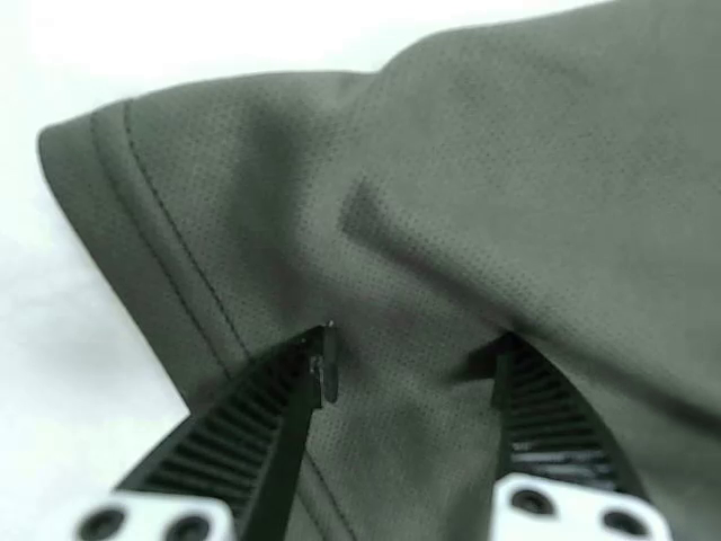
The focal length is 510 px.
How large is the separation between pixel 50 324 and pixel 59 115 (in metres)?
0.051

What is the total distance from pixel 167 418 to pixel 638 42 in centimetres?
14.4

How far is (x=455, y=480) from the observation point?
137 millimetres

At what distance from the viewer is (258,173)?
109 millimetres

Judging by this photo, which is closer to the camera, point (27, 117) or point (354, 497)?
point (27, 117)

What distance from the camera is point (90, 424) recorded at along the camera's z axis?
0.449ft

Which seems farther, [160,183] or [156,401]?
[156,401]

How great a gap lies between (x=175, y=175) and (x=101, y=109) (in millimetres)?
23

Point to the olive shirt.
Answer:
[507,170]

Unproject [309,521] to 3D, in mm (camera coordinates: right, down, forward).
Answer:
(-14, 68, 140)

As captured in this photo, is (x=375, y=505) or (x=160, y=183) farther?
(x=375, y=505)

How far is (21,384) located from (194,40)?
0.098 meters

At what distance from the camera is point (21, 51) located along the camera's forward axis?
0.350ft

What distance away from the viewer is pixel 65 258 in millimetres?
121

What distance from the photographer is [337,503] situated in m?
0.137

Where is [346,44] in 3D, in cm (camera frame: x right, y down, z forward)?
(-0.3, -4.9, 10.9)

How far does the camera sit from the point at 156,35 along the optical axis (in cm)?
10.5

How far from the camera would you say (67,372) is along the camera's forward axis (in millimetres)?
132
